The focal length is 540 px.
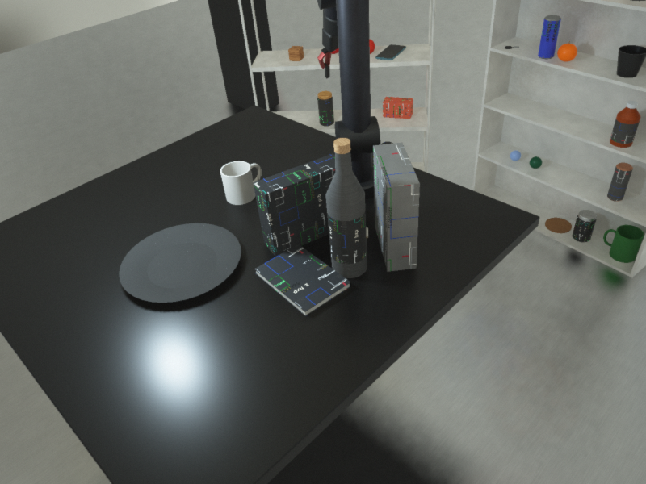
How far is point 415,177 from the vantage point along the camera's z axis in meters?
1.029

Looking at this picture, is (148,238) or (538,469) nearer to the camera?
(148,238)

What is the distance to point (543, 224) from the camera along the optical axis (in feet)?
7.321

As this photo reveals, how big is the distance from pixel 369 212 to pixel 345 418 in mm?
664

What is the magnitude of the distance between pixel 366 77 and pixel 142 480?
894 mm

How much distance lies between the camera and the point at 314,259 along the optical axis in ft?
3.856

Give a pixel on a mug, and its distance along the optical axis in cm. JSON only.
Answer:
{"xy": [240, 184], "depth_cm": 135.1}

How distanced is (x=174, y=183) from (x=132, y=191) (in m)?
0.116

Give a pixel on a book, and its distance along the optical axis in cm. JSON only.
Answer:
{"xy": [303, 279], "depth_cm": 112.8}

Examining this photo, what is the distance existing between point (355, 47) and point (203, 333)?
2.187ft

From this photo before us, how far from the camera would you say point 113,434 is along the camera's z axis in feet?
2.916

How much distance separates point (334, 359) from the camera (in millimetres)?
975

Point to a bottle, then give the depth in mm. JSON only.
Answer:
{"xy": [346, 216], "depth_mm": 1039}

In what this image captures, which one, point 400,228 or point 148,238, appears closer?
point 400,228

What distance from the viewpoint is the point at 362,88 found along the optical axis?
1.204 m

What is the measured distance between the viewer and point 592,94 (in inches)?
76.25

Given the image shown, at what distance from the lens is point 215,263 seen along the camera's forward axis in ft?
3.955

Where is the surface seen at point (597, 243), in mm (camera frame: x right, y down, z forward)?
(1073, 5, 2115)

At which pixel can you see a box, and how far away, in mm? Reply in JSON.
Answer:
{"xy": [396, 206], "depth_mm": 1042}

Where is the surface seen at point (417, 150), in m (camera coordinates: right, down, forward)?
(0.487, -0.474, 2.805)

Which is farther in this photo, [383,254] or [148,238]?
[148,238]
